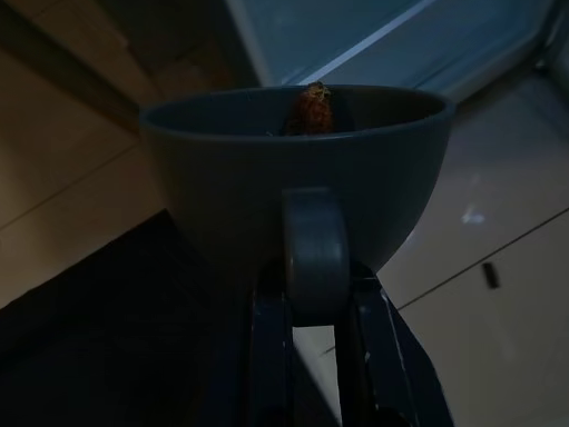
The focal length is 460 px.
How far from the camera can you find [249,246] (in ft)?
0.376

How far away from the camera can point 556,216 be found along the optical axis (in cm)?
76.2

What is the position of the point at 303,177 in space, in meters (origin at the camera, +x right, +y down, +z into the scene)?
(0.004, -0.008, 0.102)

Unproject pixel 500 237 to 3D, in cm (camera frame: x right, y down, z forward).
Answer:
(36.1, 4.0, 75.6)

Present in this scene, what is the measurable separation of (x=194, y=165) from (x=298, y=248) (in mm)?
41

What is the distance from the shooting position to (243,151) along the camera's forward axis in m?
0.104

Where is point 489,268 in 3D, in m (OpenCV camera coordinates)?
(0.341, 0.092, 0.752)

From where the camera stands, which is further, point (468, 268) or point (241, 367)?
point (468, 268)

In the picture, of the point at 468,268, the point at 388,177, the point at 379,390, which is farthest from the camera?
the point at 468,268

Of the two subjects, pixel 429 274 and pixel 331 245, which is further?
pixel 429 274

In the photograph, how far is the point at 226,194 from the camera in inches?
4.35

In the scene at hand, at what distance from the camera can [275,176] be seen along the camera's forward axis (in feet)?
0.339

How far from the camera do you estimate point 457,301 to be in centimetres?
75.0

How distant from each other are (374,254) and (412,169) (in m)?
0.025

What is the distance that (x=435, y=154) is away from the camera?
0.396 feet

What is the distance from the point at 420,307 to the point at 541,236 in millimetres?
236

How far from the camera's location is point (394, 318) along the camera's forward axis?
8.1cm

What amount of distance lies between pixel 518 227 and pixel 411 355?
0.777m

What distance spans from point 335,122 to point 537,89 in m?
0.802

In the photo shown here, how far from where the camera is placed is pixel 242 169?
0.106 m

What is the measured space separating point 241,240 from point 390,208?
3.8 centimetres

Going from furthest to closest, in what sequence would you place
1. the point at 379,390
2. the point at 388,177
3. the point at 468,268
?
the point at 468,268
the point at 388,177
the point at 379,390
